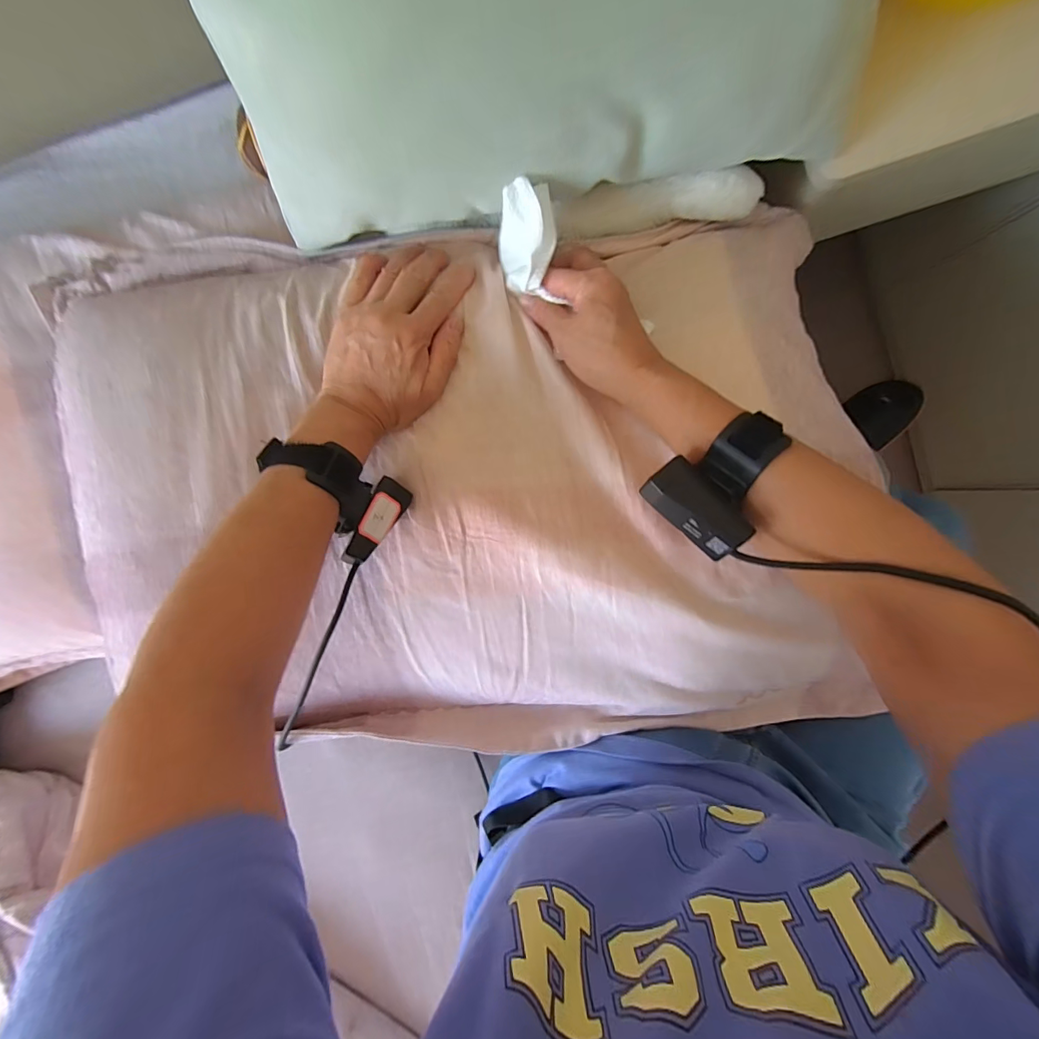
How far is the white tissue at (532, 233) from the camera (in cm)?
33.8
